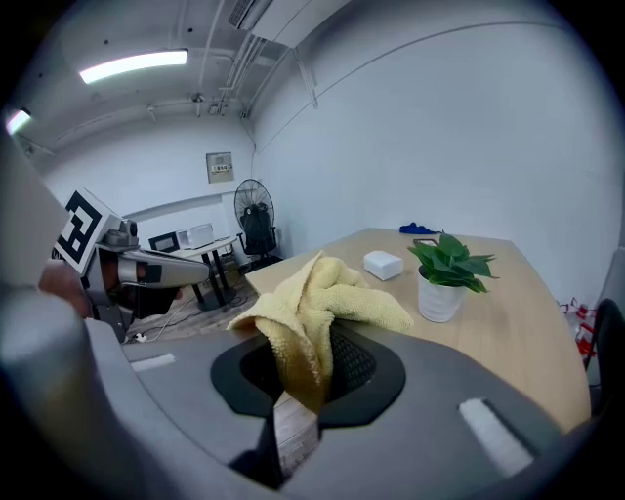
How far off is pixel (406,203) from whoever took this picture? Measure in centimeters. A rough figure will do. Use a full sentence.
Pixel (406,203) lies at roughly 89 cm from the camera.

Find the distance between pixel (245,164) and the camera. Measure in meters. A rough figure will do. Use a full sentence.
Pixel (245,164) has a depth from the camera of 2.39 m.

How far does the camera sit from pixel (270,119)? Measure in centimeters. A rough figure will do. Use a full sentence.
The z-distance from the camera to pixel (270,119) is 179 cm.

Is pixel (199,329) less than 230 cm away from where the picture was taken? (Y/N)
Y.

